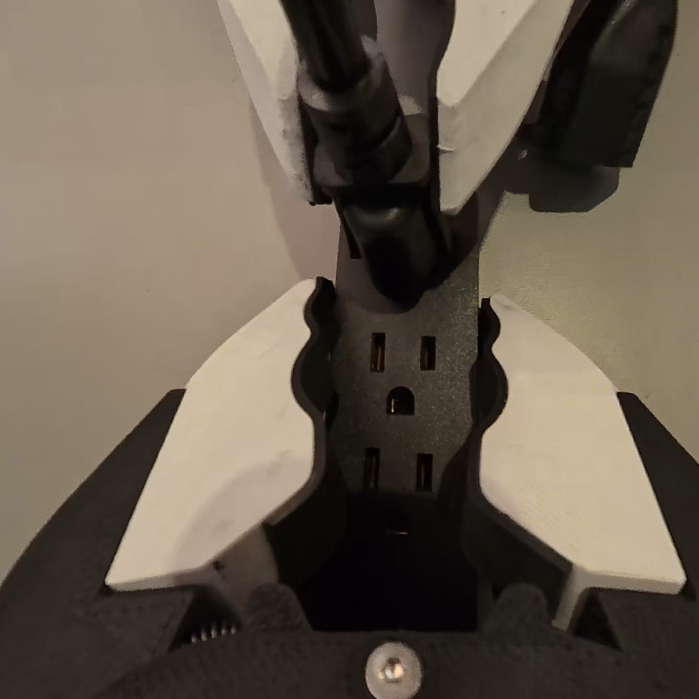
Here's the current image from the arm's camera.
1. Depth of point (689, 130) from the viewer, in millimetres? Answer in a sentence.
From where the picture was taken, point (689, 130) is about 142 mm away.
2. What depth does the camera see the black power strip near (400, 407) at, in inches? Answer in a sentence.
Seen from the camera, the black power strip near (400, 407) lies at a depth of 5.0 in.
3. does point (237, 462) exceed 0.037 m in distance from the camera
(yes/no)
yes
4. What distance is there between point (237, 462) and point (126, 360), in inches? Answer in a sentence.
The direct distance between point (237, 462) and point (126, 360) works out to 3.9 in.
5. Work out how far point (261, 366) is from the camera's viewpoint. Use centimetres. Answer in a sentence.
The z-distance from the camera to point (261, 366) is 10.3 cm.
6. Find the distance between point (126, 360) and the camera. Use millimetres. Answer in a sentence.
Point (126, 360) appears at a camera distance of 166 mm.
